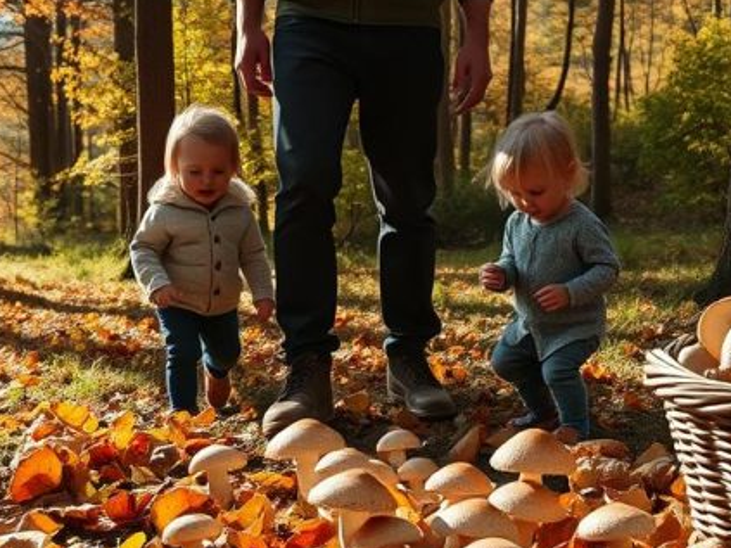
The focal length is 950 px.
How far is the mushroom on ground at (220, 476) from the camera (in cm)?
244.3
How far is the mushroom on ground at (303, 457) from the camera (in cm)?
237.7
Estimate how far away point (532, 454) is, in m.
2.16
